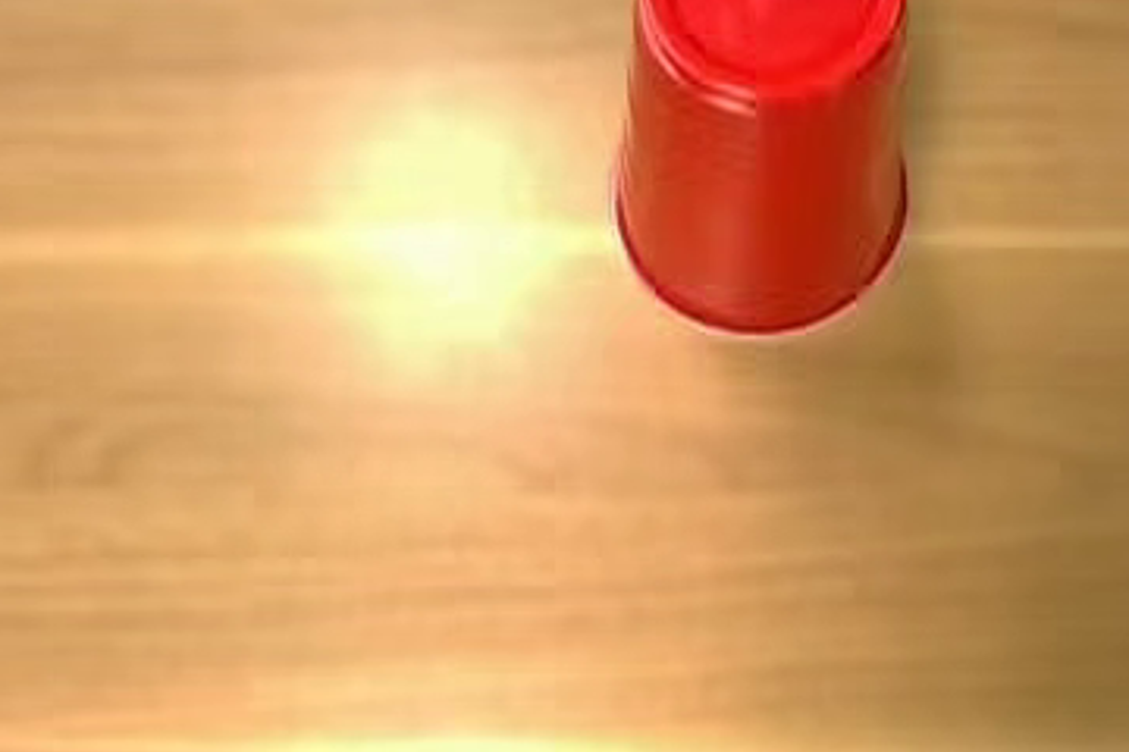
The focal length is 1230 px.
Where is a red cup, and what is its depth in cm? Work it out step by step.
Location: (763, 177)
Endpoints: (628, 100), (898, 100)
Size in pixels = 898 − 628 = 270 px
True size ≈ 6.8 cm
Depth = focal length × true size ÷ size in pixels = 1230 × 6.8 ÷ 270 = 31.0 cm
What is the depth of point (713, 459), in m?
0.380
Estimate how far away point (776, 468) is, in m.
0.379
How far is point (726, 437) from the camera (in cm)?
38.2
